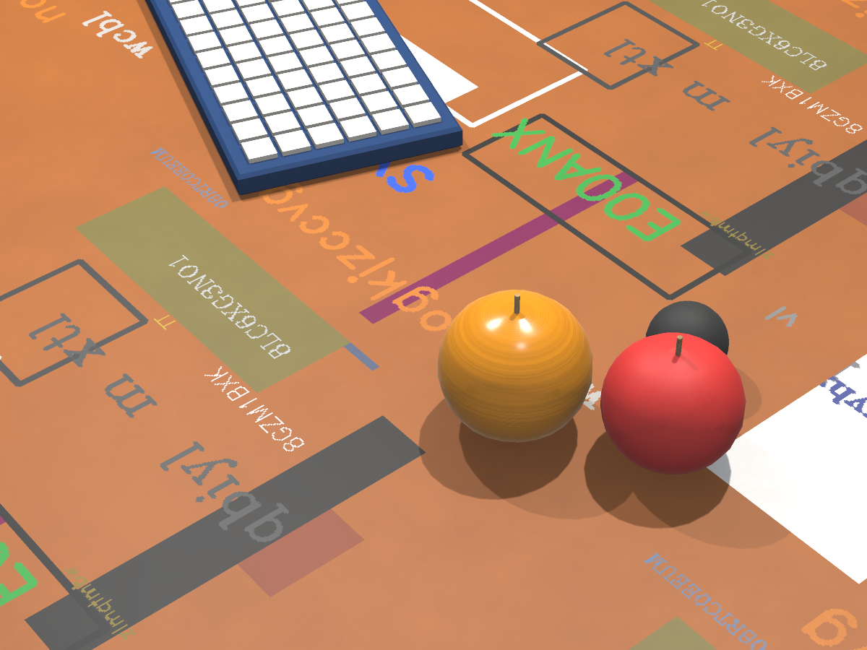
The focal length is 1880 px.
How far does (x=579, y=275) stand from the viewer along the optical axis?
0.969 metres

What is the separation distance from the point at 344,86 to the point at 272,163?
7.9 cm

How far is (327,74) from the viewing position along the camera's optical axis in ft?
3.539

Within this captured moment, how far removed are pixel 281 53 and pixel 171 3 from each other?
0.089 metres

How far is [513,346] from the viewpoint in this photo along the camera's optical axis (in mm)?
835

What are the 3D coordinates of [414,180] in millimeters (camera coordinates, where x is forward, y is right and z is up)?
(1031, -11, 80)

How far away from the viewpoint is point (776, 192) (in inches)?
40.17

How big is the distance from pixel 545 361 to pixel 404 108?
270 mm

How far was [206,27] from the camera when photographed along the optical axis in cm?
111.7

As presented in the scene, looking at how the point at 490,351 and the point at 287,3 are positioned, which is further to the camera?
the point at 287,3

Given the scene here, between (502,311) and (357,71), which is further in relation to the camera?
(357,71)

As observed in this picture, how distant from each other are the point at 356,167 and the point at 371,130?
0.023 meters

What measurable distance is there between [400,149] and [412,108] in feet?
0.095

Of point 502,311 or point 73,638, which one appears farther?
point 502,311

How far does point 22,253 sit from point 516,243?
26.0cm

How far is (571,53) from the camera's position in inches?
44.27

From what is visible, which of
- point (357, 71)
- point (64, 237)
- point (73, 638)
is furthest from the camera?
point (357, 71)

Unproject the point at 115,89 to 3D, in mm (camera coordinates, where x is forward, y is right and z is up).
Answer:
(1098, -186, 138)

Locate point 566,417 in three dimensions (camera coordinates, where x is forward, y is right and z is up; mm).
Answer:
(853, 60, -42)

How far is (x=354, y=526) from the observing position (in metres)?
0.838

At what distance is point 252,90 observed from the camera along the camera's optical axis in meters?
1.066

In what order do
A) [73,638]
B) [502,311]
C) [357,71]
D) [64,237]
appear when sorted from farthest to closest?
[357,71]
[64,237]
[502,311]
[73,638]

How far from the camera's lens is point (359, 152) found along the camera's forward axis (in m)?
1.029
